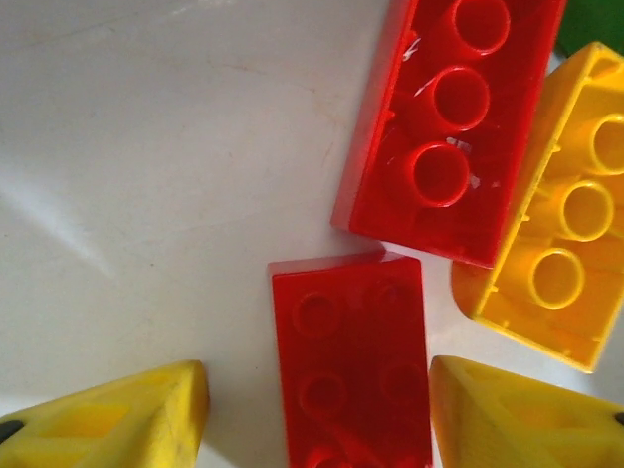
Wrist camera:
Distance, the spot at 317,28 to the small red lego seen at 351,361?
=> 0.08m or so.
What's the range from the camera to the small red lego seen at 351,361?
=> It's roughly 0.08m from the lens.
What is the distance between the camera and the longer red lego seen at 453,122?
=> About 0.08m.
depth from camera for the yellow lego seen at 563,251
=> 0.08m or so.
